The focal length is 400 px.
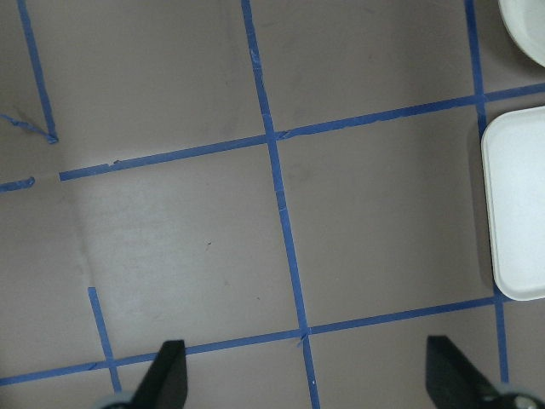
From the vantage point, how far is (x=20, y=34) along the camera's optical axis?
0.438m

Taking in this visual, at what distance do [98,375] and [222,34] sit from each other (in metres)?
0.441

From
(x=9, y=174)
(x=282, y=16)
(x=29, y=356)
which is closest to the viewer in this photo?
(x=282, y=16)

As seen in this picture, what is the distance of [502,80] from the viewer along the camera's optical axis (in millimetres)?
439

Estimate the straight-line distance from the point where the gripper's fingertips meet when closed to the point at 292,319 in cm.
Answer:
33.6

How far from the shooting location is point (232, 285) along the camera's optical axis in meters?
0.480

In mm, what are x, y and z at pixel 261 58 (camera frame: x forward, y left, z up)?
(439, 15, 162)

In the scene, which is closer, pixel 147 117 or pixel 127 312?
pixel 147 117

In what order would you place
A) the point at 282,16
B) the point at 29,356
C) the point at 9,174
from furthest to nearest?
the point at 29,356 > the point at 9,174 > the point at 282,16

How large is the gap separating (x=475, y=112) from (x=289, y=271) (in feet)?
0.915

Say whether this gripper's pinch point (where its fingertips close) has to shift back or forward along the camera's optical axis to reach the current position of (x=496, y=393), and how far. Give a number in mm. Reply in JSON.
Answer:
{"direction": "back", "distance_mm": 49}

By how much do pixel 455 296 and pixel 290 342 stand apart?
0.679ft

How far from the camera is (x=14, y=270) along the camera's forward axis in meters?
0.479

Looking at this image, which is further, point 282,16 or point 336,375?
point 336,375

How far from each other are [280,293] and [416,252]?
0.170 m

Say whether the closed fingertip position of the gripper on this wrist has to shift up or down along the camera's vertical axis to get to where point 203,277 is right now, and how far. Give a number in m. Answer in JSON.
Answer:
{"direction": "down", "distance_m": 0.030}

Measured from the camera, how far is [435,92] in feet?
1.450

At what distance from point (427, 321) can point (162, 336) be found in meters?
0.327

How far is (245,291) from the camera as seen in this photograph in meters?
0.481

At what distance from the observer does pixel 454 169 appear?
455 mm

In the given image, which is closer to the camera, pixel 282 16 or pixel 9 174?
pixel 282 16

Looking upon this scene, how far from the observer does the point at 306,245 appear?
0.471 meters

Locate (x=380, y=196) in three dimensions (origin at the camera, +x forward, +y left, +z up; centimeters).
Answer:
(46.1, -12.3, 0.9)

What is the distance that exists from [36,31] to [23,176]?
164mm

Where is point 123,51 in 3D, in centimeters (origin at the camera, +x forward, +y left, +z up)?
(43.9, 16.7, 17.0)

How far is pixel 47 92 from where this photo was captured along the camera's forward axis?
44.7 cm

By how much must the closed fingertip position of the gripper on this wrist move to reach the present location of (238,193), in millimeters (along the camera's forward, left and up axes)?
(302, 54, 70)
